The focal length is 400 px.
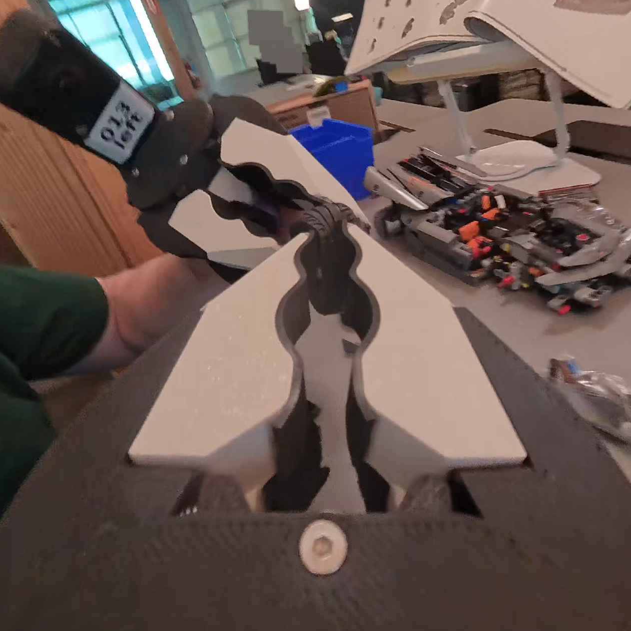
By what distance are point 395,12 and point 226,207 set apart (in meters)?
0.54

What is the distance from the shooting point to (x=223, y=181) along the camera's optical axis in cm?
22.9

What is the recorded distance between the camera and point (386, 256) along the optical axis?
11.1 cm

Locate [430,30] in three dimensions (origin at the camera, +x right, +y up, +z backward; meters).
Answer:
(0.147, 0.366, -0.469)

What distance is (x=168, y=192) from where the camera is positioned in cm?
21.6

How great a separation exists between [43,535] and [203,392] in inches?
1.11

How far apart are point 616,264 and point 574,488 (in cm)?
32.6

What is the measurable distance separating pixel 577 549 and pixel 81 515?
6.7cm

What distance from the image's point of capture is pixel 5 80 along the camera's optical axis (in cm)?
16.6

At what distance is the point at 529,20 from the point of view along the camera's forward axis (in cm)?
36.8

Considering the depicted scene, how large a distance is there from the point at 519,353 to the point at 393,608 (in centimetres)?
30.0

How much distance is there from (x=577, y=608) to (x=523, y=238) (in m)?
0.34

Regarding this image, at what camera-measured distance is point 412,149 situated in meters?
0.77

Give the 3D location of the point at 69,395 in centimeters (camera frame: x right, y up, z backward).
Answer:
(-102.5, -31.3, -177.6)

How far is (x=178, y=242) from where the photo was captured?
20.7 cm

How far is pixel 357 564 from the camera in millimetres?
52

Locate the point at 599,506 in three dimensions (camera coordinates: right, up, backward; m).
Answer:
(0.041, -0.026, -0.060)

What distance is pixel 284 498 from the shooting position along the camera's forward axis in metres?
0.27
